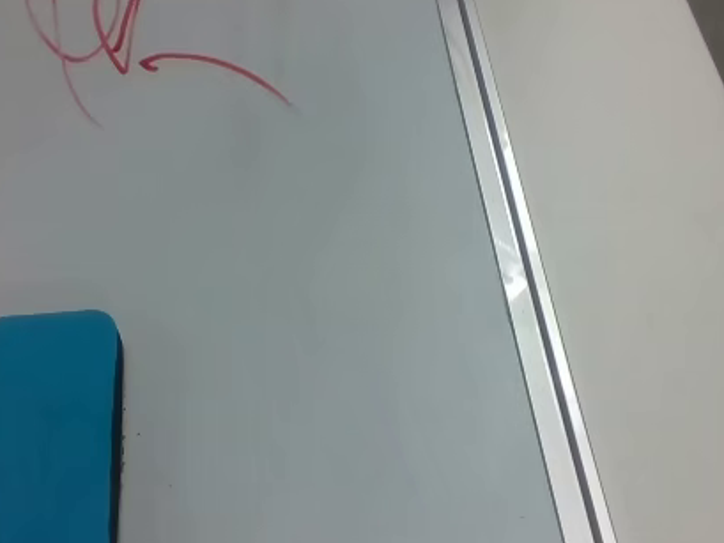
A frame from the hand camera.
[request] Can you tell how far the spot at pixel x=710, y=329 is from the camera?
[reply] 44.0 centimeters
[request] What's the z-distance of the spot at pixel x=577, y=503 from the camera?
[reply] 39.5 centimeters
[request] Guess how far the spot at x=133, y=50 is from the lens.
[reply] 52.5 centimeters
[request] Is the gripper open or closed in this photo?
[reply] It cannot be determined, because no gripper fingers are clearly visible in the photo.
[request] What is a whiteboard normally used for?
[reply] It is normally used for writing or drawing with erasable markers.
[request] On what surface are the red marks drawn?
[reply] On the whiteboard
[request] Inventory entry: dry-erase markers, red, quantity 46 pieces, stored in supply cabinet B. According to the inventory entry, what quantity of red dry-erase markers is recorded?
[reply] 46 pieces
